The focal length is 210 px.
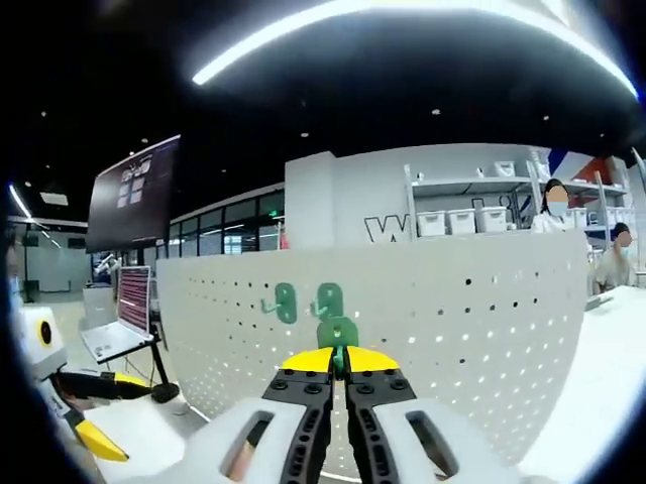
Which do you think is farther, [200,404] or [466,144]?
[466,144]

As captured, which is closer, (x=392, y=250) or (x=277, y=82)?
(x=392, y=250)

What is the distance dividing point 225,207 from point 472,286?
471.1 cm

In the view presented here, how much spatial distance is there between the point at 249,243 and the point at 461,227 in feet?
11.343

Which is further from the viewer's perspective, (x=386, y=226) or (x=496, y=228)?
(x=386, y=226)

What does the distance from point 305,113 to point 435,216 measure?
1.776 m

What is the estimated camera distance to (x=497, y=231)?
1.692 m

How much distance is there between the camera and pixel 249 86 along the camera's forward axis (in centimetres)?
151.3

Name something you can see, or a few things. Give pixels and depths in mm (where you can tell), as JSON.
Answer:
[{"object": "wall screen", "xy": [129, 197]}, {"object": "laptop", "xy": [126, 318]}, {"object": "mounted hooks", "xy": [331, 296], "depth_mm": 200}, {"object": "pegboard", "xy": [485, 323], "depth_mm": 149}]

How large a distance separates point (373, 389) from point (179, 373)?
20.14 inches

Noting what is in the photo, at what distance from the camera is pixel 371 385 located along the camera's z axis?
7.0 centimetres

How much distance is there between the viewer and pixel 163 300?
0.336 metres

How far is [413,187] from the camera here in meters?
2.009

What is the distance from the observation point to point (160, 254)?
4140 millimetres

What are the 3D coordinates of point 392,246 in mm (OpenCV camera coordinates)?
(50, -1, 182)

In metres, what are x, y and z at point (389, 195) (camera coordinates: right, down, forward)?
(0.694, -0.680, 2.624)

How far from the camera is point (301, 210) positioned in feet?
9.234

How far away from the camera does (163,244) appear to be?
0.450 metres
